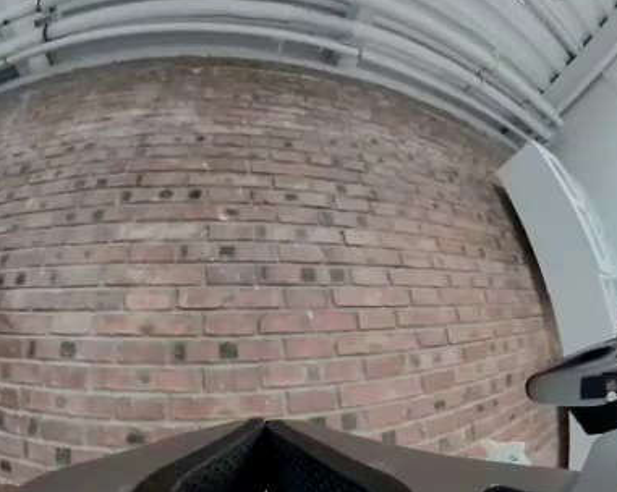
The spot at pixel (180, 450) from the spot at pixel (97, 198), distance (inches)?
28.8in
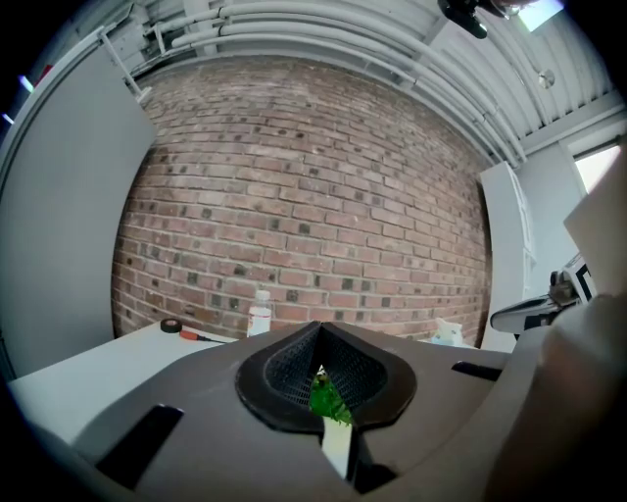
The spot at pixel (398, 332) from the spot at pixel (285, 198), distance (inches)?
28.2in
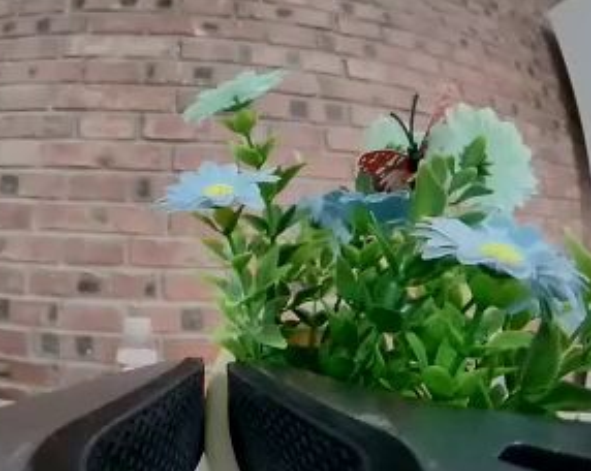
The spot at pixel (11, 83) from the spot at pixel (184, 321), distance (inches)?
22.8in
